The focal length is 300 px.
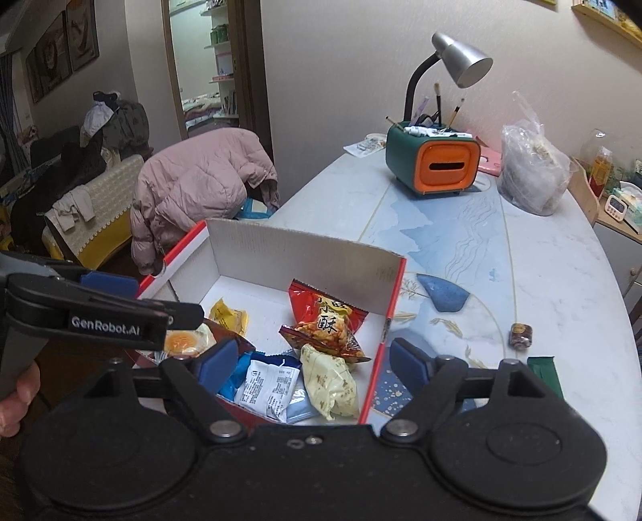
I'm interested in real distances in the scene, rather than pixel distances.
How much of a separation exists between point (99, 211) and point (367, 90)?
58.87 inches

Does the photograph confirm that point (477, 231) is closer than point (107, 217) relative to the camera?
Yes

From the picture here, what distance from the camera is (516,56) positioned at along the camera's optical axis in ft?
2.022

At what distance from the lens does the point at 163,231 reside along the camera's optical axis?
970mm

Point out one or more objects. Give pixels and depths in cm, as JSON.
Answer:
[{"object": "pale marbled desk", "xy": [561, 280], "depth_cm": 42.4}]

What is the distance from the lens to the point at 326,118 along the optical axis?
1.093 meters

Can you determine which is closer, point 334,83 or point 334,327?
point 334,327

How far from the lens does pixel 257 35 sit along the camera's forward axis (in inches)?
77.70

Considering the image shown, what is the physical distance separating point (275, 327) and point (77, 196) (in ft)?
4.965

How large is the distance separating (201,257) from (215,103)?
344.1 cm

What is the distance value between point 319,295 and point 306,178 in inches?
42.63

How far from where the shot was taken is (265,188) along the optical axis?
3.762 feet

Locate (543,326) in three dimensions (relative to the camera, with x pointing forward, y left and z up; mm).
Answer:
(358, -352, -83)

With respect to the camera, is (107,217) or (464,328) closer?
(464,328)

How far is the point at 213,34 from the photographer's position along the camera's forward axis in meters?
2.121

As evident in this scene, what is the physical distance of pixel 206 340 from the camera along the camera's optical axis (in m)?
0.262

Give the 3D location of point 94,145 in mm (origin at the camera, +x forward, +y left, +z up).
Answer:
(1352, 1372, 794)

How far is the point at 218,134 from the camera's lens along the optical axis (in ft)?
3.212
